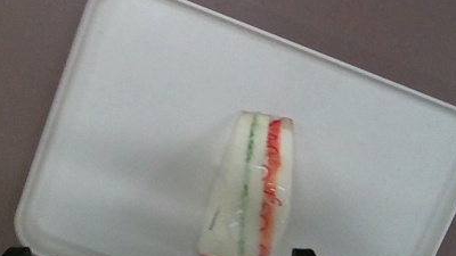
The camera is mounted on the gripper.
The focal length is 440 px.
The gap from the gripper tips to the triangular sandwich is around 22 centimetres.
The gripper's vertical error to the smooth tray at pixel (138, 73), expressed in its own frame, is 5 centimetres up.
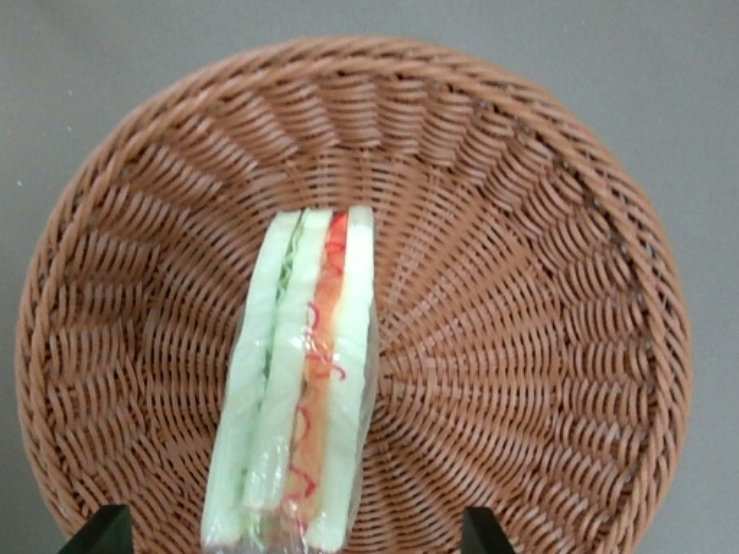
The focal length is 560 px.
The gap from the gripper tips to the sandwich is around 4 centimetres.
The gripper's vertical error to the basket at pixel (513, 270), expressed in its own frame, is 6 centimetres up.
